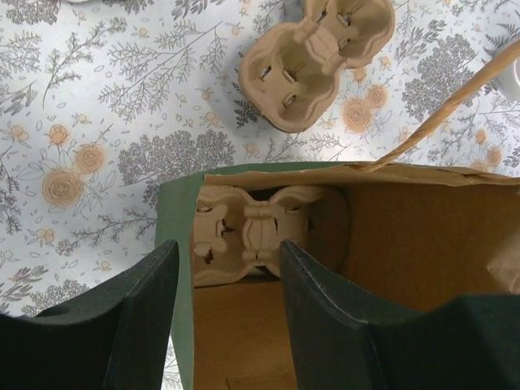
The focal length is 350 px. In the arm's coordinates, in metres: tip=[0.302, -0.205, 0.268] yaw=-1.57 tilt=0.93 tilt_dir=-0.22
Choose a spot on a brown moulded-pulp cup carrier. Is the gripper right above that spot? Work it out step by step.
Brown moulded-pulp cup carrier: at (297, 57)
Where the gripper would land: (170, 220)
Offset right in the picture ≈ 0.139 m
Offset up in the picture ≈ 0.188 m
Picture right, in the arm's axes = (cos(yaw), sin(yaw)) = (cos(-1.57), sin(-1.57)) = (0.001, -1.000)
Picture up, in the arm's axes = (-sin(yaw), cos(yaw)) = (1.000, 0.001)
Move = offset right × picture right + offset up × picture up = 0.139 × (0.001, -1.000) + 0.188 × (1.000, 0.001) = (0.188, -0.139) m
New position = tip + move = (0.302, -0.205) + (0.188, -0.139) = (0.490, -0.344) m
Length of the move = √(0.188² + (-0.139)²) = 0.234 m
Lined up (within 0.02 m)? 0.234 ≥ 0.02, so no
